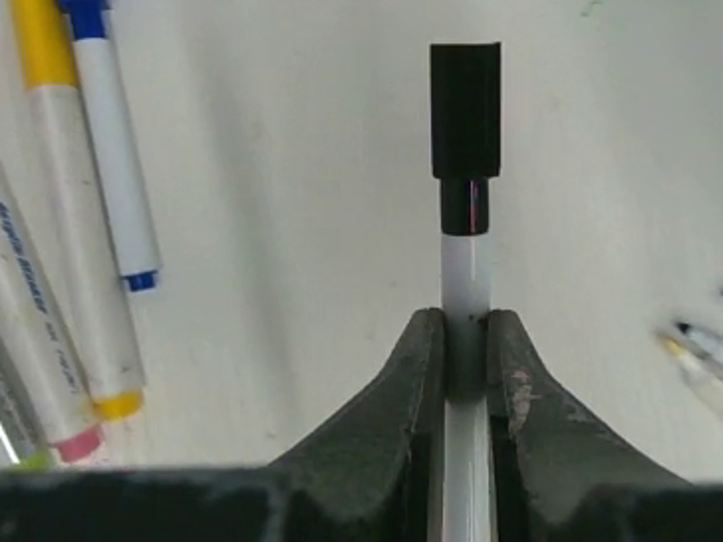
### Is the point at (481, 116) at less than 6 cm from the camera? True or false?
false

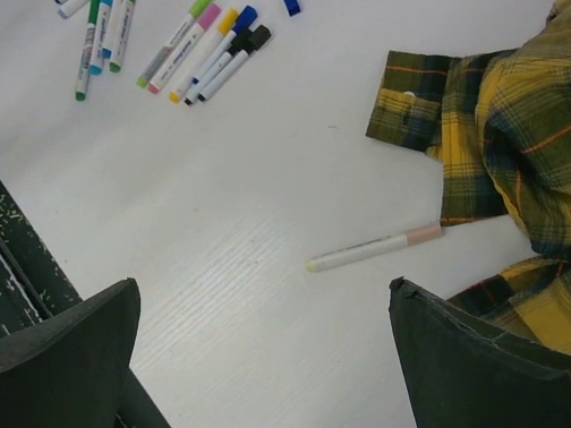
### Is the point at (538, 56) at less than 22 cm from the camera? True or false?
false

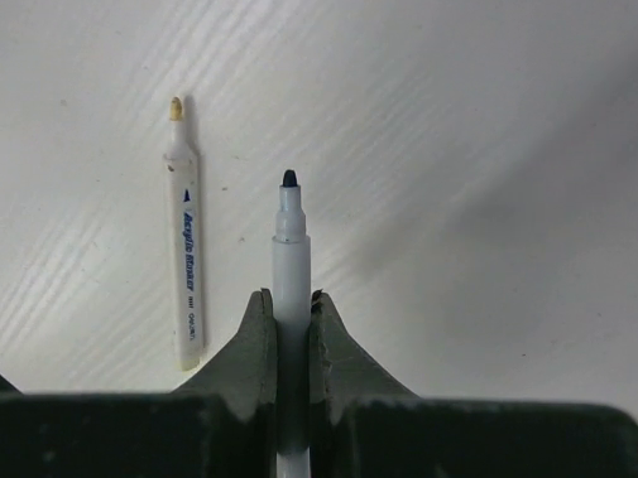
### Is the point at (78, 269) at less than 39 cm from the camera? True or false?
true

